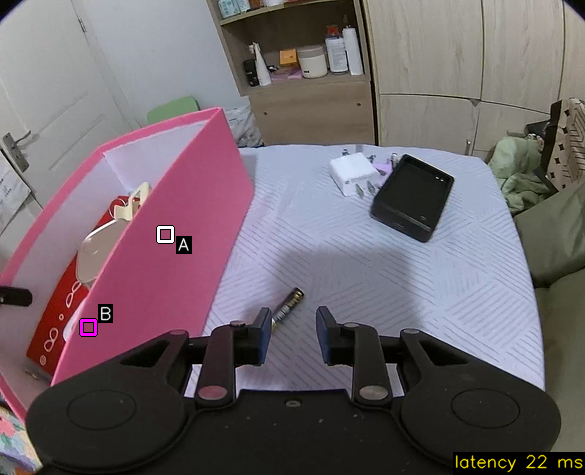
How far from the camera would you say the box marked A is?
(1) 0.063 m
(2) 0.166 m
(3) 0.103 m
2
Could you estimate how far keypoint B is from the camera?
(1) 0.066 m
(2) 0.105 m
2
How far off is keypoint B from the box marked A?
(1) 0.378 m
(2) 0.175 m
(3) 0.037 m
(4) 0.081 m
4
